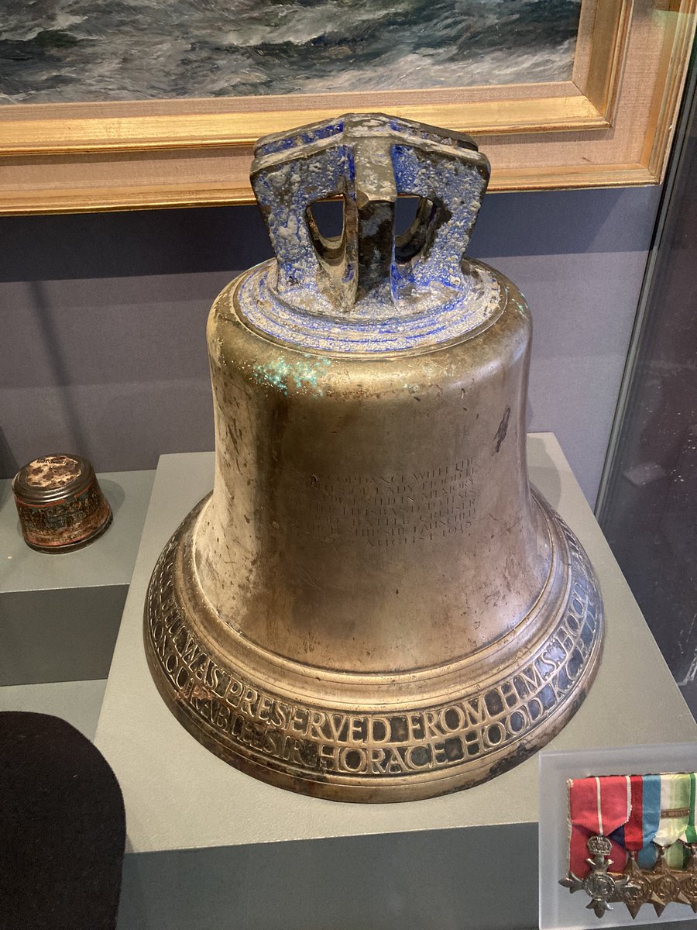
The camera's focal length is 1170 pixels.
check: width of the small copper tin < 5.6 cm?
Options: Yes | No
No
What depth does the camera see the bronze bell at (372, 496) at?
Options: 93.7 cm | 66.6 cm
93.7 cm
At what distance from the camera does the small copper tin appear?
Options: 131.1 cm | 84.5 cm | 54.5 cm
131.1 cm
